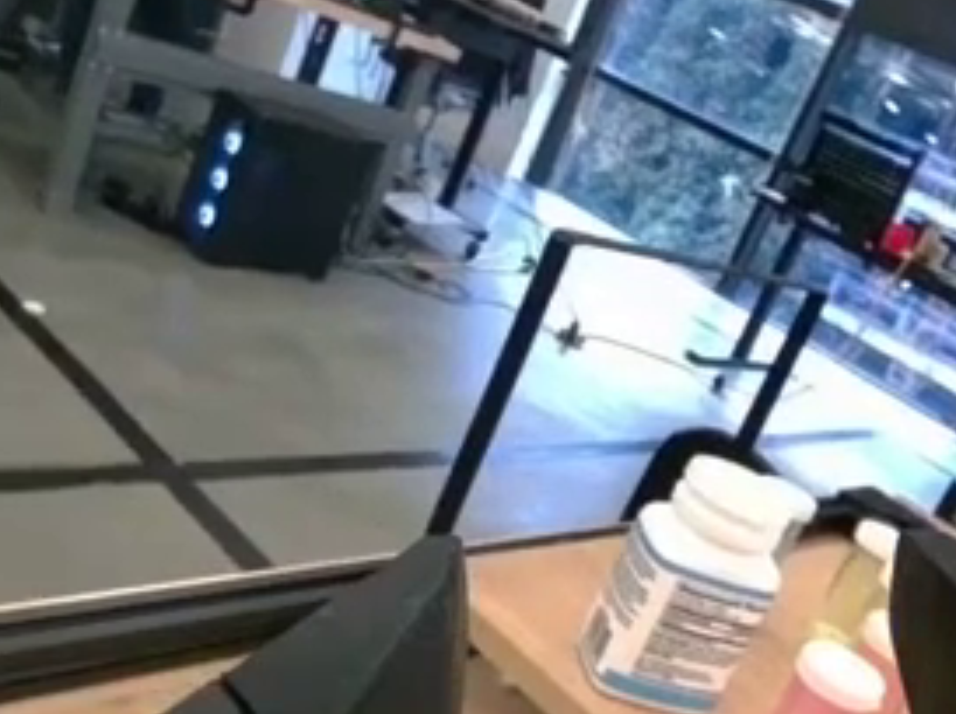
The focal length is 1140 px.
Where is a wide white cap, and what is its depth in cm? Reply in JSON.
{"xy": [838, 673], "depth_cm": 33.5}
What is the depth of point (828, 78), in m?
4.620
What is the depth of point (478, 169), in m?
5.051
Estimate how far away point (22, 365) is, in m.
2.325
